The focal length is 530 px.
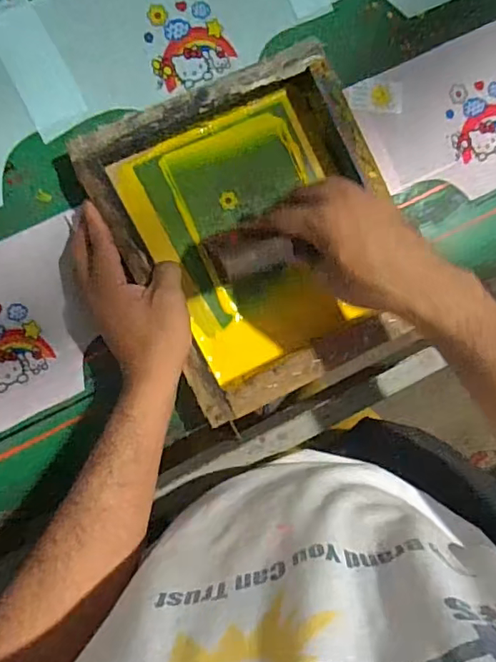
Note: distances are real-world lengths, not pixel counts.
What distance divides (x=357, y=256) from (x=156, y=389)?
188mm

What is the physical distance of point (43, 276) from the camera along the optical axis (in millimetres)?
486

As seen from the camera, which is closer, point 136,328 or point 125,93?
point 136,328

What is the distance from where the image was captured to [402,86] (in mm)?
527

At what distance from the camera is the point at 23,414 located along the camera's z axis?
0.49 meters

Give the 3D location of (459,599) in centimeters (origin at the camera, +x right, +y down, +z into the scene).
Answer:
(10.0, 12.8, 25.1)

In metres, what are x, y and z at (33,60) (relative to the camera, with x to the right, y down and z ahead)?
(-0.193, -0.243, 0.476)

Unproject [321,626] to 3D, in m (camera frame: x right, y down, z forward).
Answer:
(0.035, 0.141, 0.252)

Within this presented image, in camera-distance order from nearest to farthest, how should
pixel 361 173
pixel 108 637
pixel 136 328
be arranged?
pixel 108 637 < pixel 136 328 < pixel 361 173

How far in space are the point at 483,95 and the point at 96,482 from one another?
0.52 m

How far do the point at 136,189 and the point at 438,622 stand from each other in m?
0.42

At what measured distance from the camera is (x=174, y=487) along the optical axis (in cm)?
50.7

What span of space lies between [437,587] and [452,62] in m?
0.49

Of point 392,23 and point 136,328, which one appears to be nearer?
point 136,328

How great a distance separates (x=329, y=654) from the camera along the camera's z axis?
0.765 feet

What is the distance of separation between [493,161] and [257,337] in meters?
0.30

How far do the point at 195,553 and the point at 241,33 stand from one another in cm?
45.5

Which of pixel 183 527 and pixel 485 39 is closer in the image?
pixel 183 527

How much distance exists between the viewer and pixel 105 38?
48.7 centimetres

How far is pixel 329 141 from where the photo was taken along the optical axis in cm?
51.5

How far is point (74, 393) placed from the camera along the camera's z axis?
1.629 ft

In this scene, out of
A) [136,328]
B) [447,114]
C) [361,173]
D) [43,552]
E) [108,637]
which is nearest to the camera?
[108,637]

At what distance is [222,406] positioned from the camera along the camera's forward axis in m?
0.47
